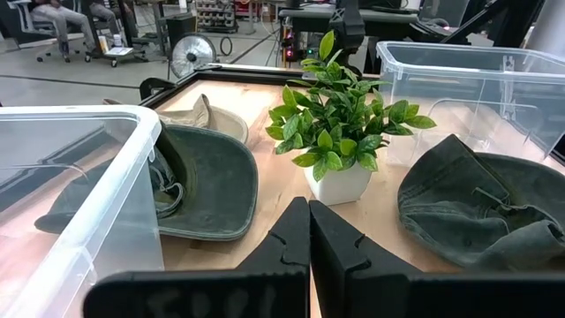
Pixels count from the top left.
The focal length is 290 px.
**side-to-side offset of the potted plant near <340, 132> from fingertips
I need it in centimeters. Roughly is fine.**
right 4

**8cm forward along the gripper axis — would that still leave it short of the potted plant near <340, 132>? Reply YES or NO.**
YES

